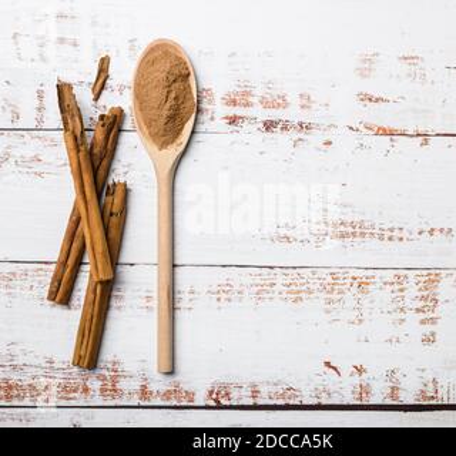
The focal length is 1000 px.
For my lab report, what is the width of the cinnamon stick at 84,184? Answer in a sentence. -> In reality, the cinnamon stick at 84,184 is 1.5cm wide.
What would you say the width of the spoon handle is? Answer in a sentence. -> The span of the spoon handle from edge to edge is 1.0cm.
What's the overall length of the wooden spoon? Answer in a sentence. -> Taking its longest dimension, the wooden spoon measures about 25.1cm.
